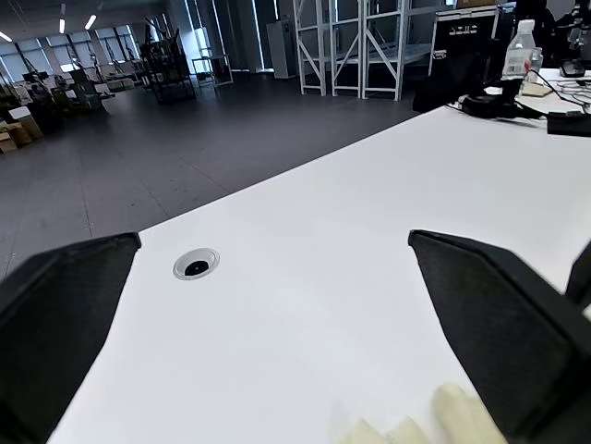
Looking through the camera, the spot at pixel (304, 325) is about 303 mm away.
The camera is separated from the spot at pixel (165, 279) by 384 mm.
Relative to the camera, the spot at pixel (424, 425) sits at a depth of 211 mm.
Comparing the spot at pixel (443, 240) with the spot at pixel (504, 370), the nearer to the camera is the spot at pixel (504, 370).
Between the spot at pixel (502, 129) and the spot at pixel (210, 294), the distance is 792 mm.
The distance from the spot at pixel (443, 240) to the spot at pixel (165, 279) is 382 mm.
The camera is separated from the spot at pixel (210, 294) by 353 mm.
